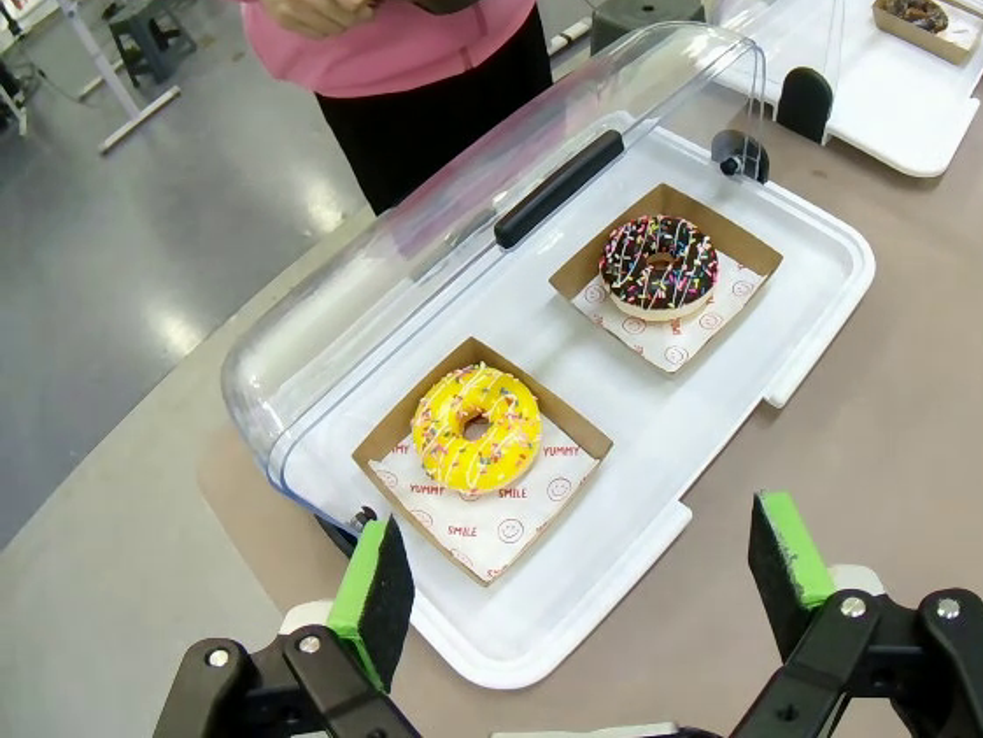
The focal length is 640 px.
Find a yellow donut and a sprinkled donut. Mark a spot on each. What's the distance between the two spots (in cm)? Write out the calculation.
Yellow donut: pixel (480, 391), depth ≈ 44.8 cm
Sprinkled donut: pixel (656, 260), depth ≈ 48.7 cm
Gap in the image plane ≈ 16.3 cm
Depth gap = 48.7 − 44.8 = 3.9 cm
Straight-line distance = √(gap in the image plane² + depth gap²) = √(16.3² + 3.9²) = 16.8 cm
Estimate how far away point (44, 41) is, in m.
3.54
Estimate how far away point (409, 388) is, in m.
0.49
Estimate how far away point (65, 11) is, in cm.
183.8
